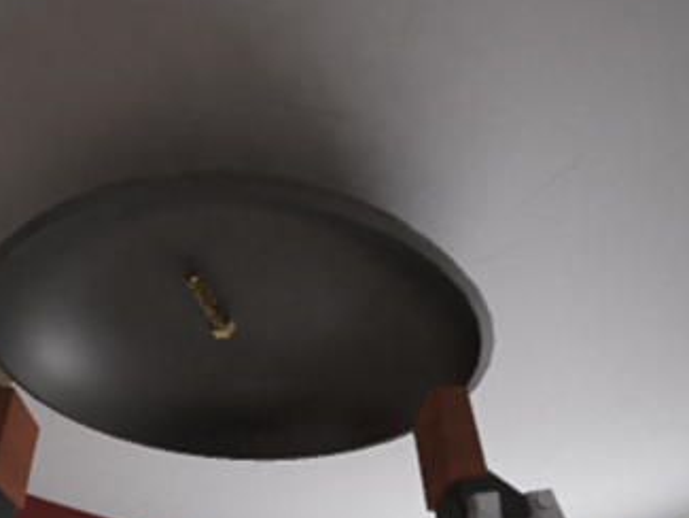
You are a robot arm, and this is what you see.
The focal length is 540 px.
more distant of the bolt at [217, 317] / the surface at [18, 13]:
the bolt at [217, 317]
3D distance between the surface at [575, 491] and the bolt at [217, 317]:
32.4 centimetres
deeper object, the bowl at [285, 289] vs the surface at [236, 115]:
the bowl at [285, 289]
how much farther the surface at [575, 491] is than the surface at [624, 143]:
23.3 centimetres
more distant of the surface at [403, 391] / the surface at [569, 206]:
the surface at [403, 391]
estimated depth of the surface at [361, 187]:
12.1 centimetres
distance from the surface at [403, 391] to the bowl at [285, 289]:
5.0 centimetres
